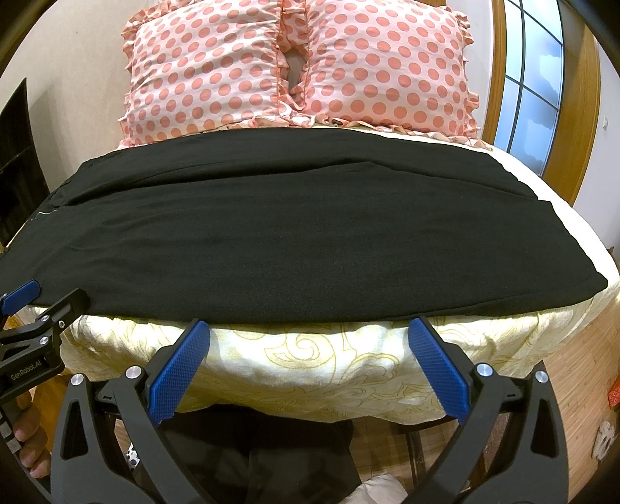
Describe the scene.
A large black cloth is spread over a bed with a pale, yellow-patterned cover, and two ruffled polka-dot pillows sit at the far end. Dark gripper jaws with blue pads reach in from the bottom, and part of a hand shows at the lower left. A wood-framed window with frosted-looking panes is at the upper right, above a wooden floor.
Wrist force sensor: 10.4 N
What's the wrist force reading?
10.4 N
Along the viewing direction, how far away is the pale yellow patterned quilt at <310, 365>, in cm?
The depth is 10.1 cm.
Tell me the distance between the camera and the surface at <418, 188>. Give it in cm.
Around 19.9 cm.
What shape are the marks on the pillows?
They are round dots.
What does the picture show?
It shows a gripper in front of a bed with a black cloth laid across it and two polka-dot pillows behind.
